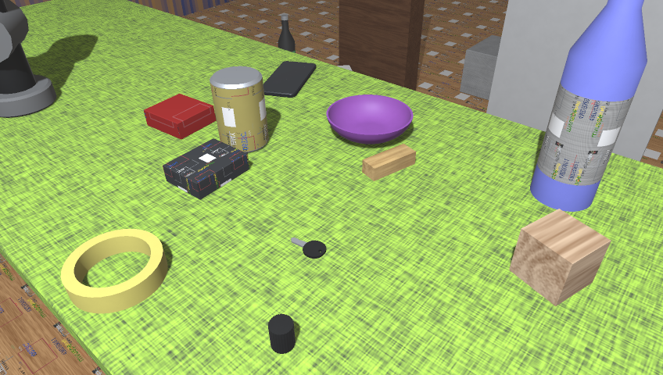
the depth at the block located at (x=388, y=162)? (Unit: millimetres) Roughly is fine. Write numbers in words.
six hundred fifty-two millimetres
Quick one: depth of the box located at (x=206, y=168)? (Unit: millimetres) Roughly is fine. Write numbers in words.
six hundred thirty-four millimetres
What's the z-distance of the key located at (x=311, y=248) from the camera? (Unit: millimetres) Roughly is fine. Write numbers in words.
five hundred forty-two millimetres
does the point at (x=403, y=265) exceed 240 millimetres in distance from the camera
yes
